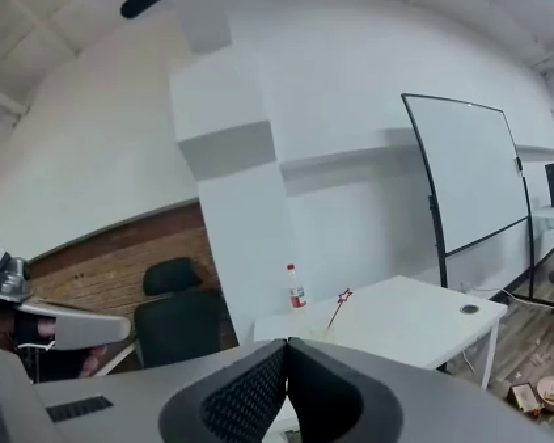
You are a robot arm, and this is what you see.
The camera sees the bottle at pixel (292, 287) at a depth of 79 centimeters.
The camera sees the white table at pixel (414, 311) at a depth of 53 centimeters.
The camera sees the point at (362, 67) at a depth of 101 centimeters.
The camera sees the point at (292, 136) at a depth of 95 centimeters.
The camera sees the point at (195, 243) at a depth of 102 centimeters.
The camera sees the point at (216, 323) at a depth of 85 centimeters.
